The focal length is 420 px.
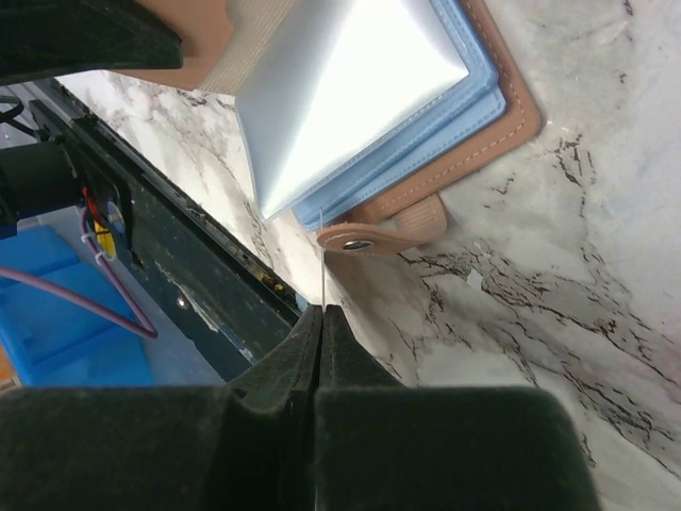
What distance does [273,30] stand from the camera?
14.7cm

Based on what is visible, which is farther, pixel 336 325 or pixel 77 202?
pixel 77 202

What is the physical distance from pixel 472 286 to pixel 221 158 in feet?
0.499

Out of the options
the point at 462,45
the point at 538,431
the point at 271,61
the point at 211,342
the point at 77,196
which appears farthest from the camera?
the point at 77,196

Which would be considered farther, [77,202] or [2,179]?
[77,202]

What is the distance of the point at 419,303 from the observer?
167 mm

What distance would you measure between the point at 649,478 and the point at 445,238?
9.7 cm

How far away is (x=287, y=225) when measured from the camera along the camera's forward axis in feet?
0.684

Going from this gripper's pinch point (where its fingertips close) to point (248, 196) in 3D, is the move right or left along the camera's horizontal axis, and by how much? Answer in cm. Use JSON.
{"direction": "left", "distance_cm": 4.5}

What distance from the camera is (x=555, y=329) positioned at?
13.1cm

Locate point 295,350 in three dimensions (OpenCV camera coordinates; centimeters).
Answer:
(-1.1, 2.2, 9.8)

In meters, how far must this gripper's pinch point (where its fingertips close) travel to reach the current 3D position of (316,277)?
0.061

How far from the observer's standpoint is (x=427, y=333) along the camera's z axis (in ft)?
0.561

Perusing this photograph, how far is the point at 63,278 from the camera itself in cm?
50.0

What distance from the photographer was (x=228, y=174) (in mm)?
228

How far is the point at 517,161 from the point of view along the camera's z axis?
119mm

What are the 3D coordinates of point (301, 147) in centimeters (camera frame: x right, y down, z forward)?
(-1.4, -3.8, 14.3)

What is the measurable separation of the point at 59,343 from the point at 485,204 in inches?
17.73

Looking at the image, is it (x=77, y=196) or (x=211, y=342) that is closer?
(x=211, y=342)

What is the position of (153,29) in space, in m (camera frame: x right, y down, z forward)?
(-0.057, -0.069, 0.124)

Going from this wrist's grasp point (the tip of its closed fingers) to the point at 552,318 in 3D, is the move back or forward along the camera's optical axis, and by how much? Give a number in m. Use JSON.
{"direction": "back", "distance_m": 0.019}

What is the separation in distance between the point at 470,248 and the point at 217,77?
115 mm

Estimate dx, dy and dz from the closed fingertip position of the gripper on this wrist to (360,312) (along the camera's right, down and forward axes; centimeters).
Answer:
(1.4, 0.6, 4.6)

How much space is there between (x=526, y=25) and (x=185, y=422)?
11.8cm

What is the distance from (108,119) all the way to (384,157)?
27.7 centimetres

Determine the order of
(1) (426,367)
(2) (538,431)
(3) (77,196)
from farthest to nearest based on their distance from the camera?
(3) (77,196)
(1) (426,367)
(2) (538,431)

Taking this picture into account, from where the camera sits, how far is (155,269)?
1.181ft
